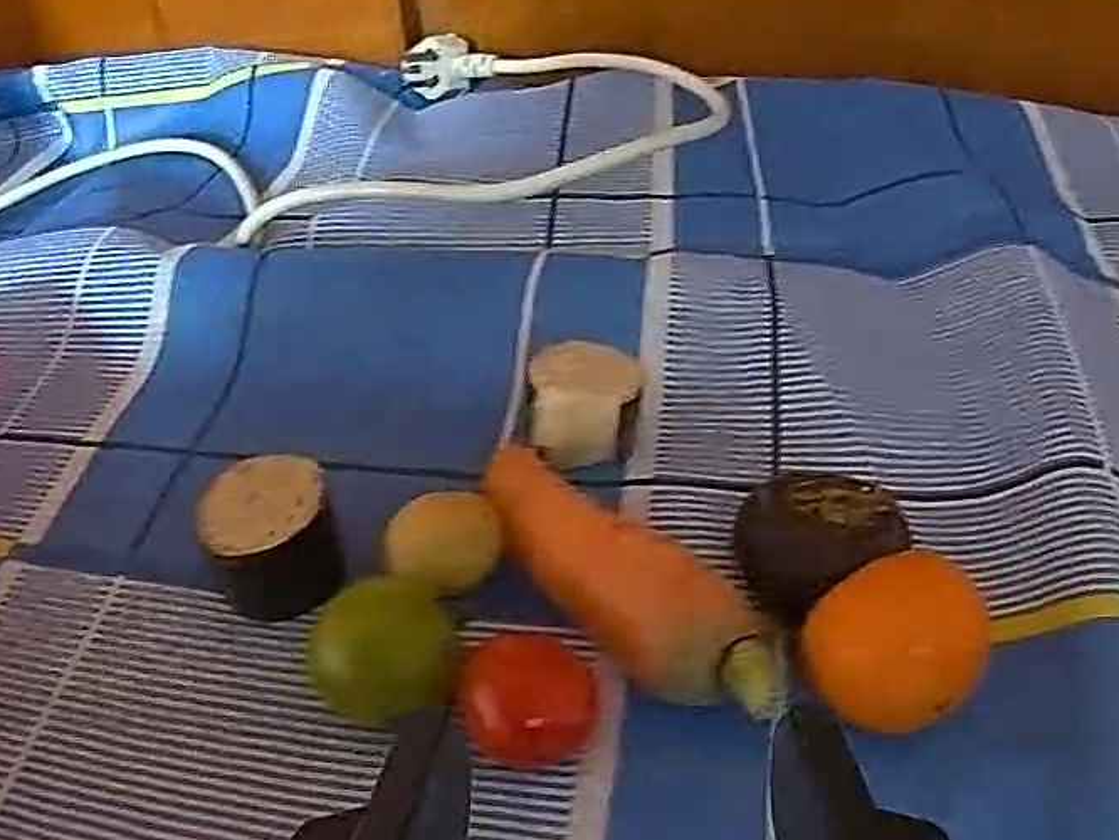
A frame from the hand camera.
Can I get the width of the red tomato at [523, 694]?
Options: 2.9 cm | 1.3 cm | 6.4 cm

2.9 cm

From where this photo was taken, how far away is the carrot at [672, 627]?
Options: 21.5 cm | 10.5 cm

21.5 cm

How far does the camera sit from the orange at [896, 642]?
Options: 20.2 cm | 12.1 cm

20.2 cm

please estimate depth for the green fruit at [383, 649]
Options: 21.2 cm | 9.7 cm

21.2 cm

